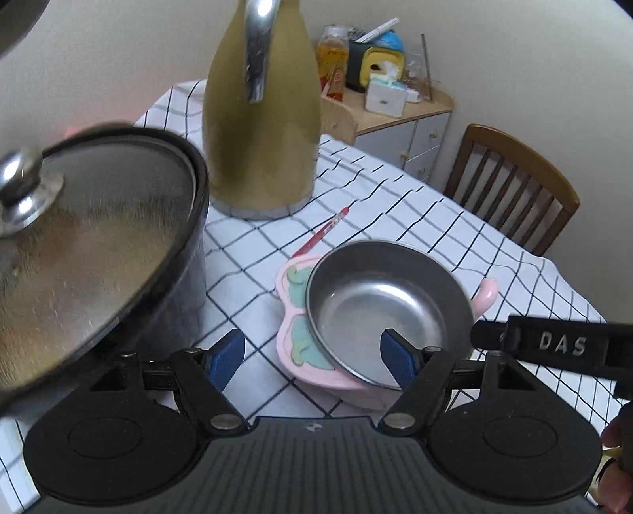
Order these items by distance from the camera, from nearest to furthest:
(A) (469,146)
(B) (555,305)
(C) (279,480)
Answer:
(C) (279,480), (B) (555,305), (A) (469,146)

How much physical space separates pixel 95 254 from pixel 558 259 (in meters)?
1.18

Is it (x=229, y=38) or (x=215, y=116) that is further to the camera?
(x=215, y=116)

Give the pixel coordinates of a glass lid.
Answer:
(91, 245)

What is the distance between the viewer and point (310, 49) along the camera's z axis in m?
0.24

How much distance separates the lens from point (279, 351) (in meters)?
0.17

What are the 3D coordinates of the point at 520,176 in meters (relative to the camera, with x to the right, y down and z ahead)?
(0.675, -0.286, 0.765)

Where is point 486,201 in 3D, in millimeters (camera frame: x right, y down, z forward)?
(604, -221, 899)

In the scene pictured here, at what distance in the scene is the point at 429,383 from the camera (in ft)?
0.25

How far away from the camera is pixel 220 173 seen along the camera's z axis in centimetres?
30.2

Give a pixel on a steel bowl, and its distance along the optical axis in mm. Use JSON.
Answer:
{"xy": [390, 304], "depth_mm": 228}

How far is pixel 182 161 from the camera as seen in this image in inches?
7.50

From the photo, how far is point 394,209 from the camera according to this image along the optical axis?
37.7cm

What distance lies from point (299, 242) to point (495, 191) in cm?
86.4

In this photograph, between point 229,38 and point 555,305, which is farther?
point 555,305

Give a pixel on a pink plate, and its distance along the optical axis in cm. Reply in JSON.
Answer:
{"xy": [297, 316], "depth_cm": 18.0}

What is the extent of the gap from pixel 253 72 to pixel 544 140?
3.035 feet

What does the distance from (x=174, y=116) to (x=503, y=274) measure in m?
0.54

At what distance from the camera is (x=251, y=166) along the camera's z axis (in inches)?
11.56

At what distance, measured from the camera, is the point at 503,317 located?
0.28m
